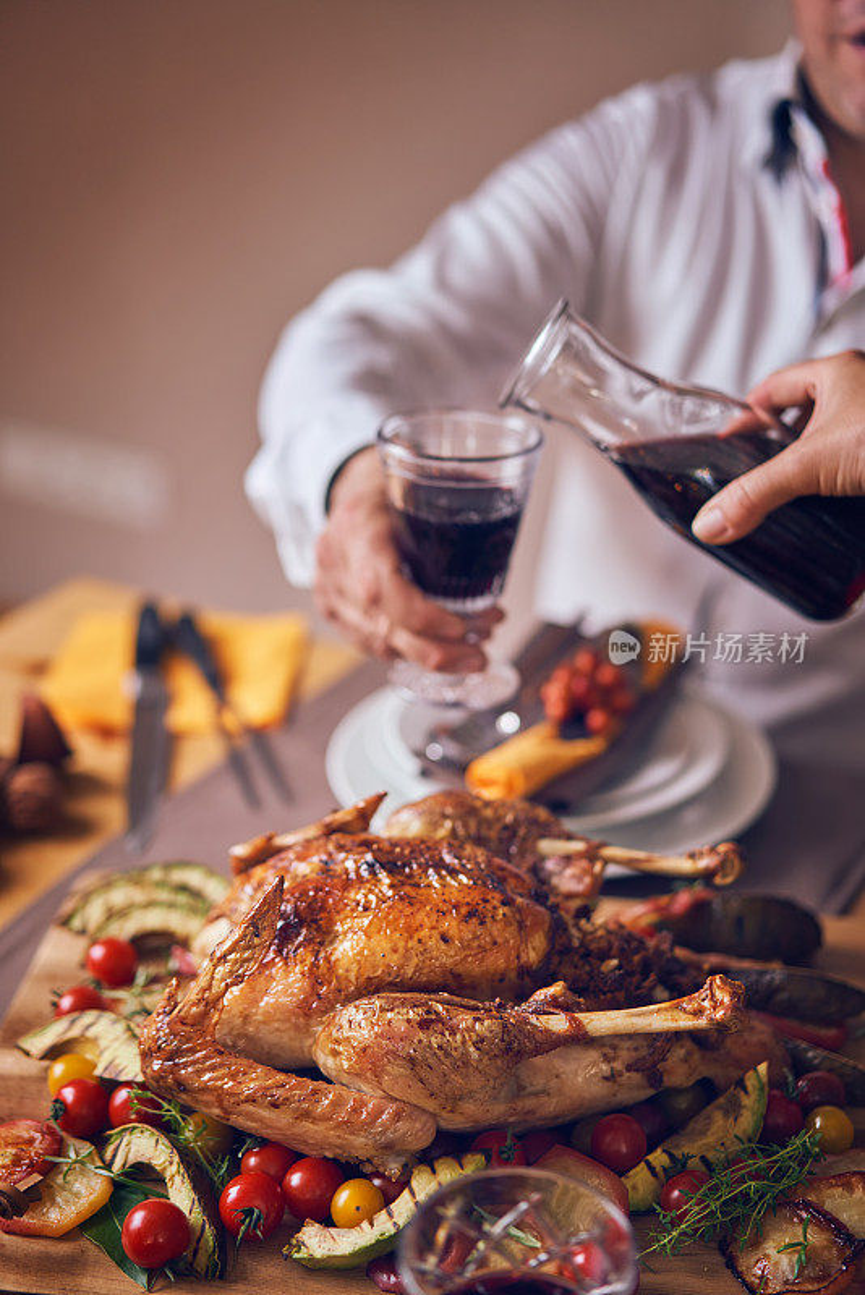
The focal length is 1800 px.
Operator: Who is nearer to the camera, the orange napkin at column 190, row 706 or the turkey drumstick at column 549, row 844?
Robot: The turkey drumstick is the nearer one.
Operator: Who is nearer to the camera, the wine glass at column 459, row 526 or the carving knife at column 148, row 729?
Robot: The wine glass is the nearer one.
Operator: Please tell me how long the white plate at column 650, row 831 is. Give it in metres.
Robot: About 0.292 m.
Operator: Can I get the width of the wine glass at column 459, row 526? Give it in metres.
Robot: About 0.072 m.
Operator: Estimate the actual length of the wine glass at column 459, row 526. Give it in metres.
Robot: Roughly 0.173 m at its longest.
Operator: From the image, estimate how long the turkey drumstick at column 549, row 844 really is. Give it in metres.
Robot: It's about 0.191 m long.
